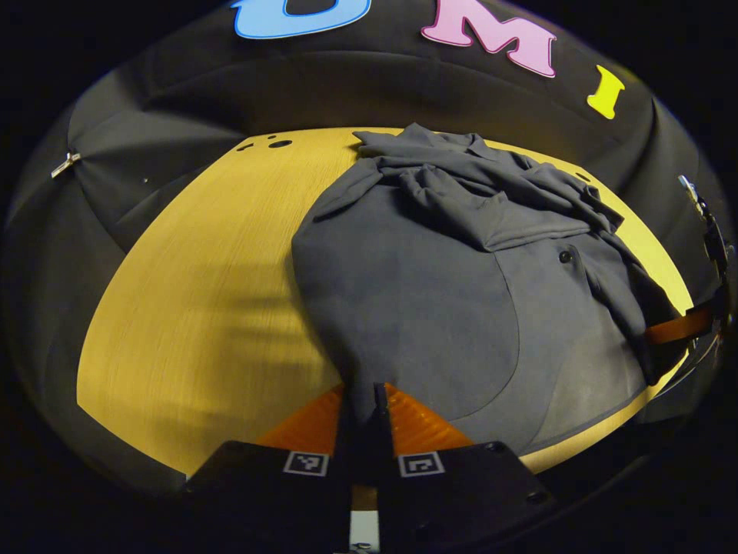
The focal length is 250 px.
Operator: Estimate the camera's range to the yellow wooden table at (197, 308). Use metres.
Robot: approximately 0.164 m
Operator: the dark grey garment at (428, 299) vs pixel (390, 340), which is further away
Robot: the dark grey garment at (428, 299)
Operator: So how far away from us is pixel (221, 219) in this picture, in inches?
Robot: approximately 9.7 in
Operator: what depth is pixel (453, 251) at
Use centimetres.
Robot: approximately 21.4 cm
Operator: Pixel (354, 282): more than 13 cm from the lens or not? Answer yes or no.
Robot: yes
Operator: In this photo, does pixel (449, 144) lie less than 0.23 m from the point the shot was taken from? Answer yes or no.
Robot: no
